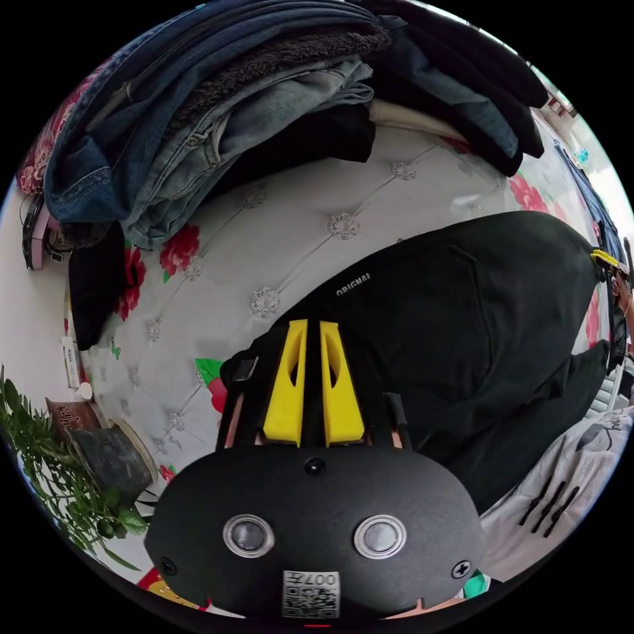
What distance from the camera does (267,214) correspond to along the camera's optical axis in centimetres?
17.1

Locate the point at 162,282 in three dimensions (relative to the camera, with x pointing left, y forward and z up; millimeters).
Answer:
(202, 186, 51)

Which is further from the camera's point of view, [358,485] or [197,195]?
[197,195]

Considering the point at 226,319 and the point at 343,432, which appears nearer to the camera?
the point at 343,432

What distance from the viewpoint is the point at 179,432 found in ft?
0.624

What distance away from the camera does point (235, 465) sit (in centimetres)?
4.4

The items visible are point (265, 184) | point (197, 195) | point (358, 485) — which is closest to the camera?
point (358, 485)

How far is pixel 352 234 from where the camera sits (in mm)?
163

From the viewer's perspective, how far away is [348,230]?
164 millimetres

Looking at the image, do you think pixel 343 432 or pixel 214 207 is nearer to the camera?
pixel 343 432

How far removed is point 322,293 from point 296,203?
100mm

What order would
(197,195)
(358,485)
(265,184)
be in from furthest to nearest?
1. (265,184)
2. (197,195)
3. (358,485)

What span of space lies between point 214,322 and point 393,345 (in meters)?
0.180

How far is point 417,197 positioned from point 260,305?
20.0 centimetres

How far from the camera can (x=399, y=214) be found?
0.520ft

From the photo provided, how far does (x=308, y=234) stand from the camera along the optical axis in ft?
0.549

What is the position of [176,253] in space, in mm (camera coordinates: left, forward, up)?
(179, 183, 86)

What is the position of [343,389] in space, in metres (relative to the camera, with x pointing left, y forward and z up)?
(-0.010, 0.076, -0.029)

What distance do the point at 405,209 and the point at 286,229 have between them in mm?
123

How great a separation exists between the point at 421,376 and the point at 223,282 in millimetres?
220

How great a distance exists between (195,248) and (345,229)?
172 mm

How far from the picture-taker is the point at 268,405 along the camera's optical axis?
6.9 centimetres

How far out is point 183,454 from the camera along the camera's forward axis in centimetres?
19.3
